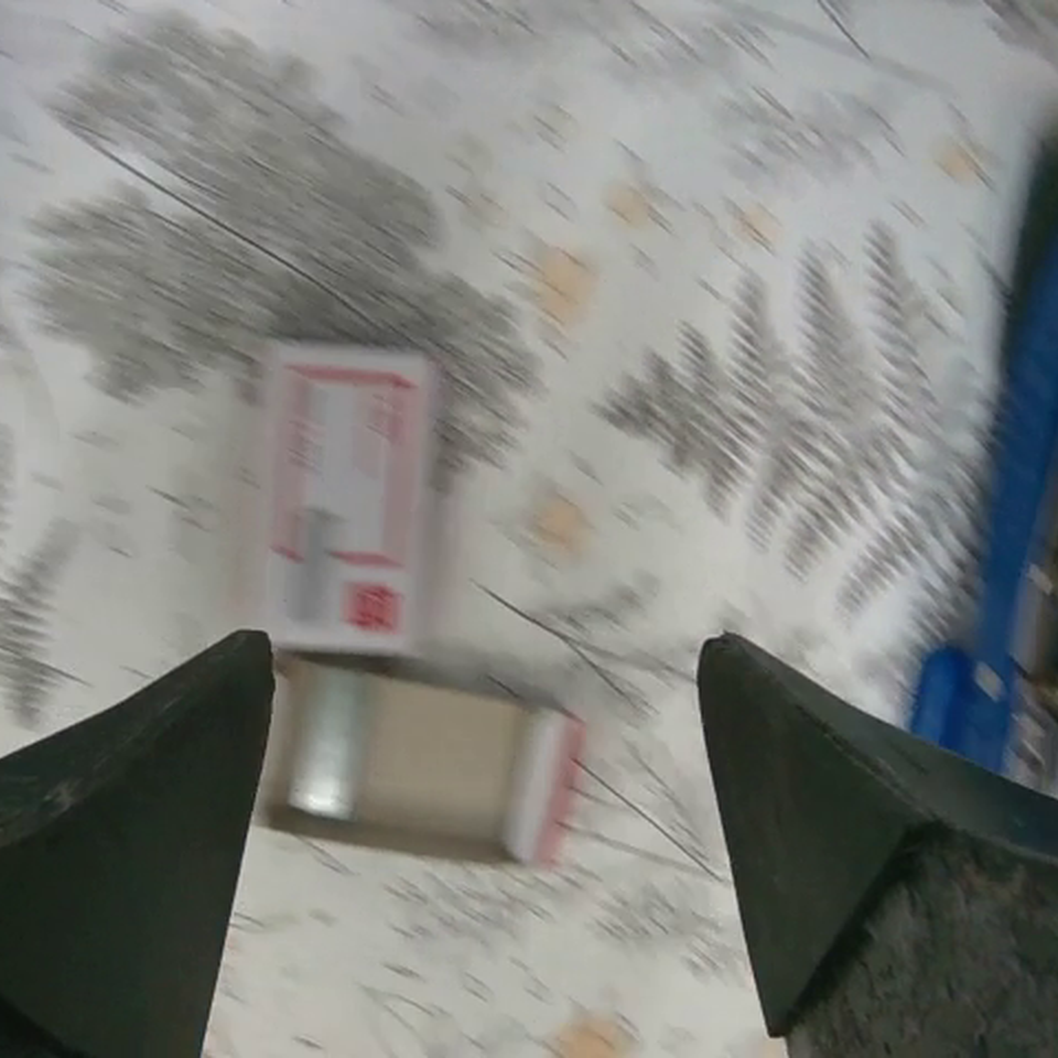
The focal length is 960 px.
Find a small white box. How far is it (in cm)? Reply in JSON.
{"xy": [340, 563], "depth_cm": 21.8}
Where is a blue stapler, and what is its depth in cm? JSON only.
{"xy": [997, 684], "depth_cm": 22.4}
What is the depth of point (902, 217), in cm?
24.4
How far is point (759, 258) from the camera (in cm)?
23.9
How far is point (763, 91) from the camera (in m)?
0.238
